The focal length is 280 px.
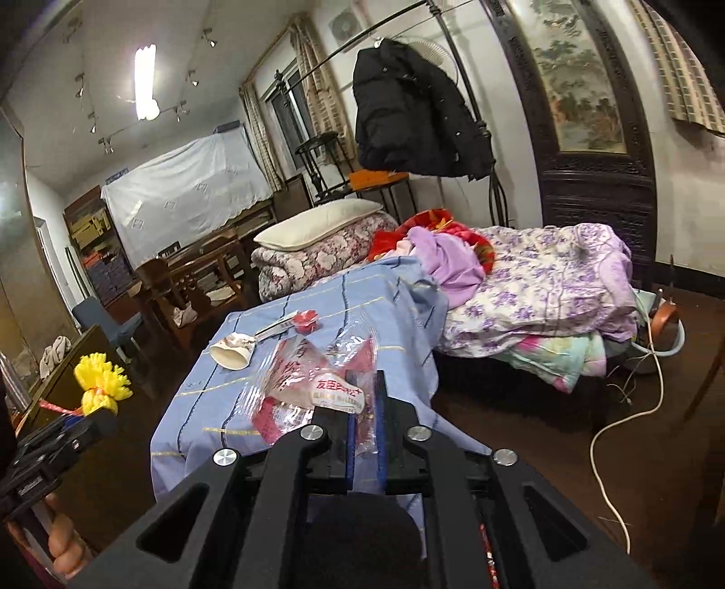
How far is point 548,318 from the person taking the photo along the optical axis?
1.739ft

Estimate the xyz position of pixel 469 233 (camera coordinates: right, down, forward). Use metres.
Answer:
(0.432, -0.311, 1.061)

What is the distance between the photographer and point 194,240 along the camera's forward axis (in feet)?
9.098

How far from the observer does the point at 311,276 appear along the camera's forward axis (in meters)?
1.288

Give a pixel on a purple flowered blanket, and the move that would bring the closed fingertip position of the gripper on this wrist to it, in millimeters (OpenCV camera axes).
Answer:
(544, 281), offset (463, -107, 482)

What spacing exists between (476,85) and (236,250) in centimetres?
187.5

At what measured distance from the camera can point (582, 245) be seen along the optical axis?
716mm

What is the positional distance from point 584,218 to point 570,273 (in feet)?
2.173

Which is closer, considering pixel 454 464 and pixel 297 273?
pixel 454 464

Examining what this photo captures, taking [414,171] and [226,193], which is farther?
[226,193]

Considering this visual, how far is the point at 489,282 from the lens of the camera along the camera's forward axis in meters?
0.775

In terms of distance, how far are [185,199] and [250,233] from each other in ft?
3.114

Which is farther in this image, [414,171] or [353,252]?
[353,252]

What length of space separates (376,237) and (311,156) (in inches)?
49.60

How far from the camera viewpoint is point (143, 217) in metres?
2.300

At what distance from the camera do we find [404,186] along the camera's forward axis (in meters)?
1.787

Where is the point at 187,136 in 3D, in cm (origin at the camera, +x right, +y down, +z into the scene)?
(-217.1, -212.2, 242.6)

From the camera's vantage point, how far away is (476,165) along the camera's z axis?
102.6 cm
